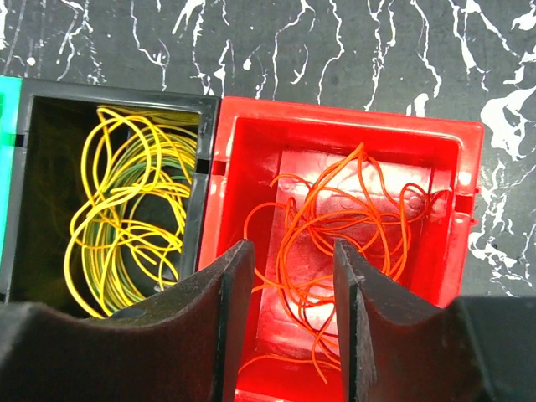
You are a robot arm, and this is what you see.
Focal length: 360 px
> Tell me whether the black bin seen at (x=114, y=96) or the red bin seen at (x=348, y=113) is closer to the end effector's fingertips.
The red bin.
